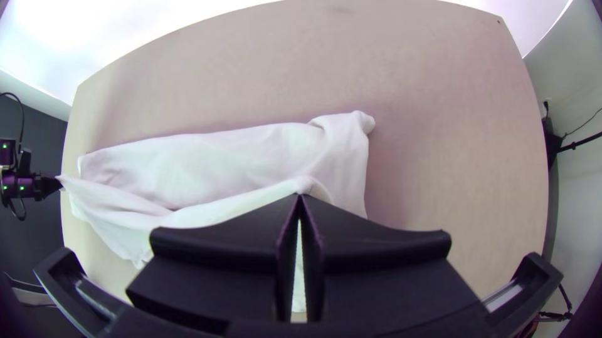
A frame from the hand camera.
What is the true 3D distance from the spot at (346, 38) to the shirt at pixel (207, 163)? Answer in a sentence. I get 21.8 centimetres.
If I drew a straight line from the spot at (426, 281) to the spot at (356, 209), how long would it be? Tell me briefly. Looks like 15.5 centimetres.
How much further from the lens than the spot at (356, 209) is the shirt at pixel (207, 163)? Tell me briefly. Close to 2.9 centimetres.
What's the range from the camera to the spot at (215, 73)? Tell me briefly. About 27.2 centimetres from the camera.
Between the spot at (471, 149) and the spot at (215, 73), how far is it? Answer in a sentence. It's about 33.7 centimetres.
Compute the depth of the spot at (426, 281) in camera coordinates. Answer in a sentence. I'd say 3.1 centimetres.
